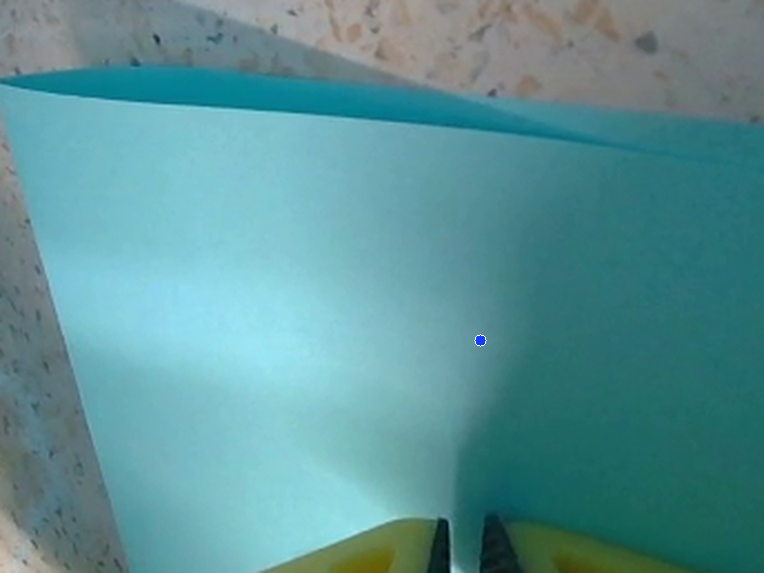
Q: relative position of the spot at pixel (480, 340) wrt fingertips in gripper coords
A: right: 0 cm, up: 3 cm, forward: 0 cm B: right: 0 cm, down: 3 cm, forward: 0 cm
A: A
